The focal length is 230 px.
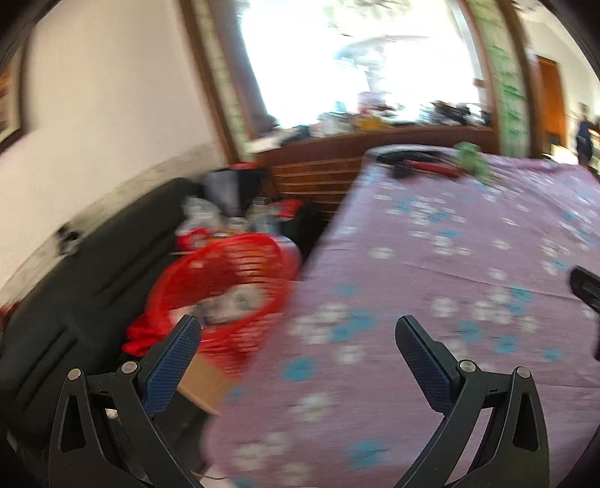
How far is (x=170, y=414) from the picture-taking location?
49.2 centimetres

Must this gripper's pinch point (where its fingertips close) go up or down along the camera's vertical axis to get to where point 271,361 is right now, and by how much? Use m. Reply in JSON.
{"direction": "down", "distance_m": 0.068}

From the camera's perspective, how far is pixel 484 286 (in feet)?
0.622

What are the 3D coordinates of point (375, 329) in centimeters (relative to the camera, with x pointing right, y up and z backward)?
(7.2, -7.4, -19.9)

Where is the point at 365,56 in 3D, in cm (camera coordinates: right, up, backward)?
(31.8, 92.7, -78.4)

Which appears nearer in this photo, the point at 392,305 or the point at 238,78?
the point at 392,305

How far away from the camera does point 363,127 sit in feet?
2.715

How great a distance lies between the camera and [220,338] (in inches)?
8.11

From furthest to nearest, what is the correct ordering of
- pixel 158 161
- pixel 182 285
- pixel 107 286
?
pixel 158 161 > pixel 107 286 > pixel 182 285

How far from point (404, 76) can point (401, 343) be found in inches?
45.47

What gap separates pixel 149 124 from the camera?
1.047m

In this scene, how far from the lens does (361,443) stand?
0.114 m

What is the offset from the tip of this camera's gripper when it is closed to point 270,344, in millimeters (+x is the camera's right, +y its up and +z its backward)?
(-27, -59, -84)

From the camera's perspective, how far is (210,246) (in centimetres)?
36.2

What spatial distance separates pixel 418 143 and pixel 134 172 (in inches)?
57.48

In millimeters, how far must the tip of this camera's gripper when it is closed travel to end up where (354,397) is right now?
92

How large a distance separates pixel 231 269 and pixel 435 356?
0.354m

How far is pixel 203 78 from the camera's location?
105.7 centimetres

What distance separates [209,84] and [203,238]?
1.014m

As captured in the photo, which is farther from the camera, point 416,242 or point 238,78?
point 238,78

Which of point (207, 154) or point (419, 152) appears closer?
point (419, 152)

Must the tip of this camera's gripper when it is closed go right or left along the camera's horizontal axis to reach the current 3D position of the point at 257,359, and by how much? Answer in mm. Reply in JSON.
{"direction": "left", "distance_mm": 40}

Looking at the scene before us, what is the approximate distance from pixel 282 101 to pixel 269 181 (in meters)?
0.499

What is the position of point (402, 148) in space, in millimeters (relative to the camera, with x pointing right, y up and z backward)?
(315, 307, -602)

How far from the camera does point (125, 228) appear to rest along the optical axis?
34.00 inches

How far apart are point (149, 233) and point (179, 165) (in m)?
0.594

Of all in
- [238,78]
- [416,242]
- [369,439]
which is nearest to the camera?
[369,439]
